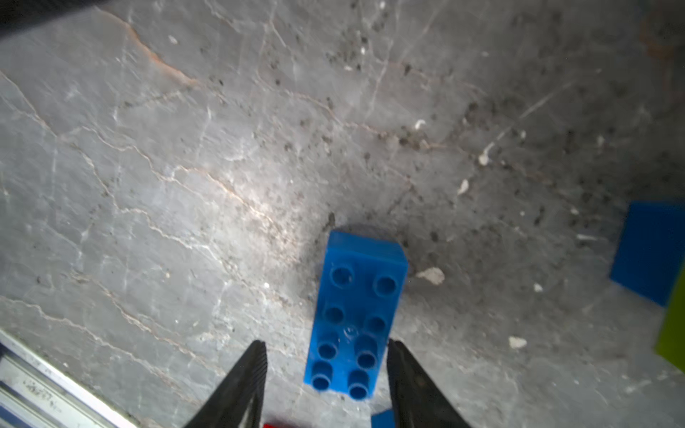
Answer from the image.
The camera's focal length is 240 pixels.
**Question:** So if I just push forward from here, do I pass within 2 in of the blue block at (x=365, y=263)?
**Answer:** Yes.

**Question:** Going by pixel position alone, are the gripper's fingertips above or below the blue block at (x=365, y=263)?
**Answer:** Below.

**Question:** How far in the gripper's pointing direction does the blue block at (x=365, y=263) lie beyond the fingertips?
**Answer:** 0.4 in.

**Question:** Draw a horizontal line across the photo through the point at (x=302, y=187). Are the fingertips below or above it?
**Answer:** Below.

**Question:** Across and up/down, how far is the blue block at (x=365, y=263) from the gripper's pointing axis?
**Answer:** 0.5 in to the right, 1.3 in up.

